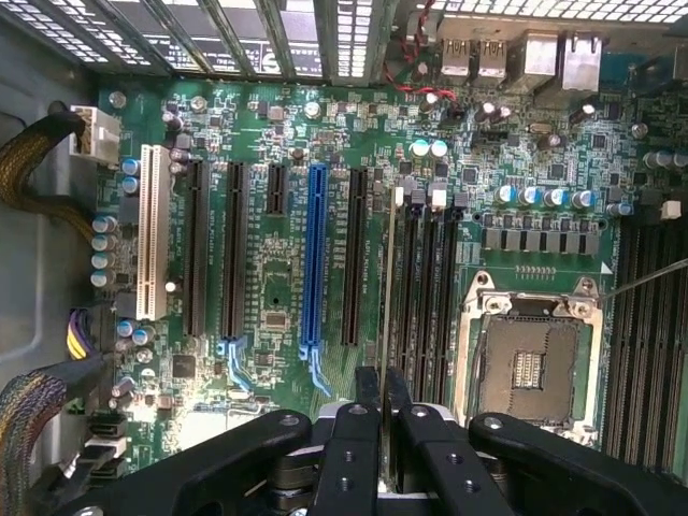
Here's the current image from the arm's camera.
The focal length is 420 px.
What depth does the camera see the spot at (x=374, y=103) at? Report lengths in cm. 21.5 cm.
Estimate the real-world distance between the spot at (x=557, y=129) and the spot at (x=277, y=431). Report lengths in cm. 20.4 cm.
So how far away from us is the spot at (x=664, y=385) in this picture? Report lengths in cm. 22.4 cm.
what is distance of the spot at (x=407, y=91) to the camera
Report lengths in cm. 20.7 cm.
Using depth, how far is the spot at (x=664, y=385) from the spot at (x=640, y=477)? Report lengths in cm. 18.7 cm.
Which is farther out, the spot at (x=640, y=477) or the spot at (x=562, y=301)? The spot at (x=562, y=301).
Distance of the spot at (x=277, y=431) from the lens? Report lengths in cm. 9.9 cm.
